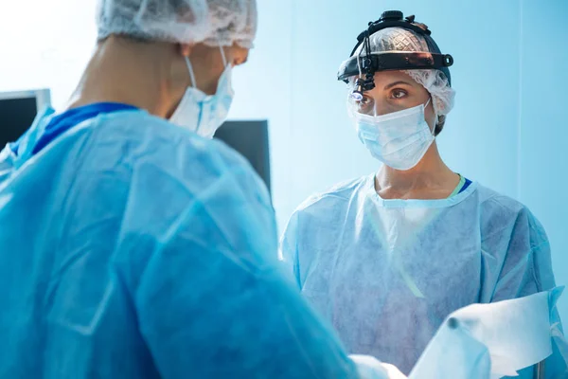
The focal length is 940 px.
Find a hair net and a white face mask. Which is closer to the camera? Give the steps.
Hair net: pixel (417, 75), depth ≈ 178.4 cm
White face mask: pixel (204, 104), depth ≈ 131.2 cm
Comparison: 131.2 < 178.4
Closer: white face mask
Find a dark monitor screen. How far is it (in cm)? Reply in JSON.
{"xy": [249, 144], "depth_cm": 200.3}
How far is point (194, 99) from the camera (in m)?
1.292
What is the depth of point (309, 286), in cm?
180.5
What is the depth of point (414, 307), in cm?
171.4
